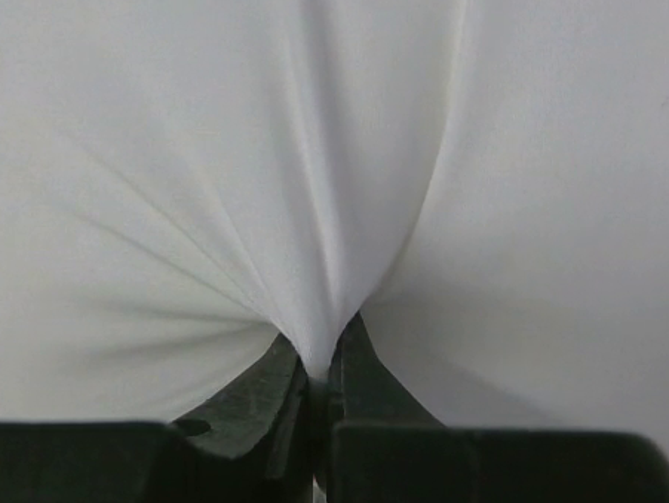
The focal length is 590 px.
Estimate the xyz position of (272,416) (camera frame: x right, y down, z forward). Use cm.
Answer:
(-0.8, 2.2, 7.9)

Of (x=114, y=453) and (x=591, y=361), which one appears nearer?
(x=114, y=453)

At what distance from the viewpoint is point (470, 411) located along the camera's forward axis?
0.166 metres

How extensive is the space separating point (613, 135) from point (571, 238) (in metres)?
0.028

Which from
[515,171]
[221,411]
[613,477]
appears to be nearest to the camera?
[613,477]

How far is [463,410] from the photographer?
0.165 metres

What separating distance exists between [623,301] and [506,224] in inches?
1.54

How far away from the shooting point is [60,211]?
177 millimetres

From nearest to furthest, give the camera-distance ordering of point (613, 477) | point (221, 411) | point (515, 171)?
1. point (613, 477)
2. point (221, 411)
3. point (515, 171)

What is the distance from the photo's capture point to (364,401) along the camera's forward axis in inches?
3.32

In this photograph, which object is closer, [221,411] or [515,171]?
[221,411]

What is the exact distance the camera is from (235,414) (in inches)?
3.15

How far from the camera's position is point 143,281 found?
16.5cm

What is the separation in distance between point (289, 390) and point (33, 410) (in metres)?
0.145

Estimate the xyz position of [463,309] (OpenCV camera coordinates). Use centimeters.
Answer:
(3.5, 1.6, 15.8)

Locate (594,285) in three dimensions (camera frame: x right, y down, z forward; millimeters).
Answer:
(69, 9, 153)

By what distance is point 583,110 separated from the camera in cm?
14.5

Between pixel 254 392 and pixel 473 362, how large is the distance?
0.302 feet

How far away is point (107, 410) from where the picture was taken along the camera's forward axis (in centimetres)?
18.3

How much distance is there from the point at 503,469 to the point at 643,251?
0.453ft

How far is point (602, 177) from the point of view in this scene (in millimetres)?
146

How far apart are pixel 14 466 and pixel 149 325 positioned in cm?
14.0
